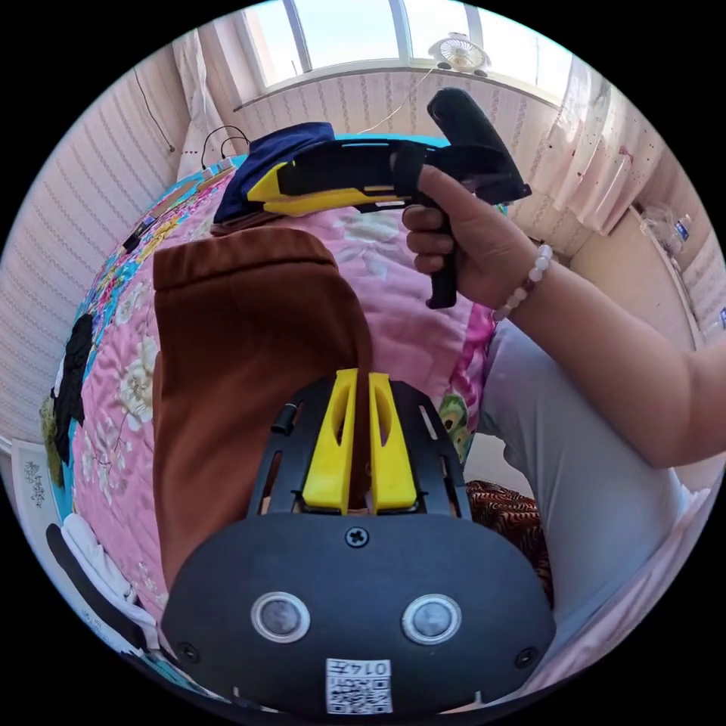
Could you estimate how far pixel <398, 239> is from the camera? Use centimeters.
28.0 centimeters.
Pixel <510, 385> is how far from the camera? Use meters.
0.230 meters.
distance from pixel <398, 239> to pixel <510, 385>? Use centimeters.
25.5 centimeters.
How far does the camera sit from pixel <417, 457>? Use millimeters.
75 millimeters.
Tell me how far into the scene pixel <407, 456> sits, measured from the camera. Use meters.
0.075 meters.
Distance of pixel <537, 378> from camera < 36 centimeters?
Yep.
